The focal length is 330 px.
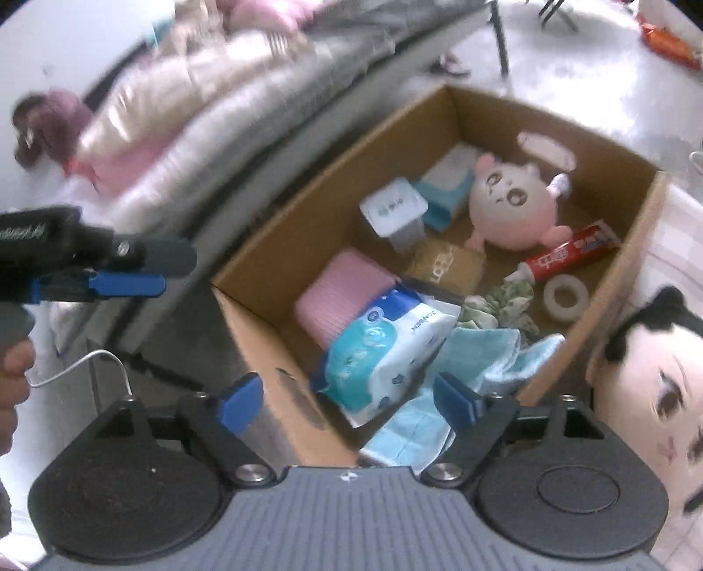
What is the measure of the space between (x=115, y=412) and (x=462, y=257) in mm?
302

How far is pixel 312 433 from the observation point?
0.242 meters

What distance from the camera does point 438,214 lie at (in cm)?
35.9

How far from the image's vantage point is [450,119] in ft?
1.153

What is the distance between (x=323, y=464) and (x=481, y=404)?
15.0cm

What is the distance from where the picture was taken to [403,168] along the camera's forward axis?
1.182 ft

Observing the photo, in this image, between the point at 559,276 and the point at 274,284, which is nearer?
the point at 559,276

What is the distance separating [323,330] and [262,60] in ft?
1.857

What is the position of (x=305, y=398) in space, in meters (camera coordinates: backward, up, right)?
(-0.291, -0.090, -0.041)

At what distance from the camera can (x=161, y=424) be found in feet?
0.271

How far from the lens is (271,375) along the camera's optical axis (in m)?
0.270

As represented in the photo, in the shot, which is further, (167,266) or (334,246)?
(334,246)

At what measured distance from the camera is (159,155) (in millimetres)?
568

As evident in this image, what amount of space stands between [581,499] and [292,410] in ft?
0.750

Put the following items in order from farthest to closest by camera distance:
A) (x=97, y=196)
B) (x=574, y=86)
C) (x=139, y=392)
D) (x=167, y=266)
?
(x=574, y=86) → (x=139, y=392) → (x=97, y=196) → (x=167, y=266)

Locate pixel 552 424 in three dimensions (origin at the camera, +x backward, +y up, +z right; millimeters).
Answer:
(-76, -36, 58)

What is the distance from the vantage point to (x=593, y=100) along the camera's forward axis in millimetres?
797

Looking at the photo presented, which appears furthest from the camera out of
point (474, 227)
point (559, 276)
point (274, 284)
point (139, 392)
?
point (139, 392)

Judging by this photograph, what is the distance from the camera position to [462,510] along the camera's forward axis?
0.162 feet

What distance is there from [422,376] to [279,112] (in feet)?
1.809

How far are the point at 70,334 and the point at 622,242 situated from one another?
0.924 meters

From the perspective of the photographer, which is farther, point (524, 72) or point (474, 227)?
point (524, 72)

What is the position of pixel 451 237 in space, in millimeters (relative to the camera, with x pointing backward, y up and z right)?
(-346, 69, 112)
